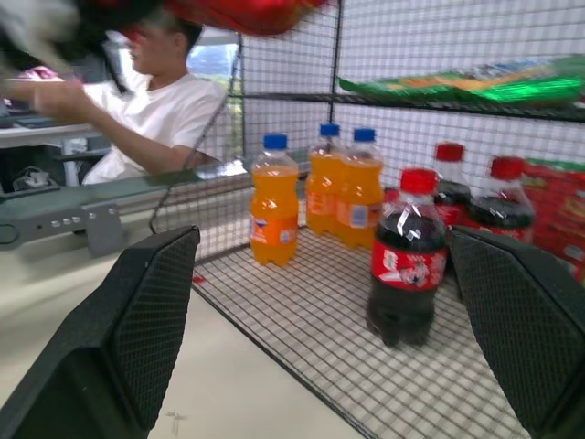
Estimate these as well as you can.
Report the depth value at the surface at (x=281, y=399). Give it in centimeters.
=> Depth: 27.6 cm.
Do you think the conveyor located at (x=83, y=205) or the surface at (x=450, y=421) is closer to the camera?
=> The surface at (x=450, y=421) is the nearer one.
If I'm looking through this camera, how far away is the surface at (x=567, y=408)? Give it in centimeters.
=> The surface at (x=567, y=408) sits about 6.1 cm away.
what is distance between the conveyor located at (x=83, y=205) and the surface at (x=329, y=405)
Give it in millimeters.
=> Straight line: 383 mm.
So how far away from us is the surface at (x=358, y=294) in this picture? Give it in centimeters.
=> Its depth is about 41.5 cm.
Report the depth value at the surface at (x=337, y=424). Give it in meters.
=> 0.256 m from the camera.
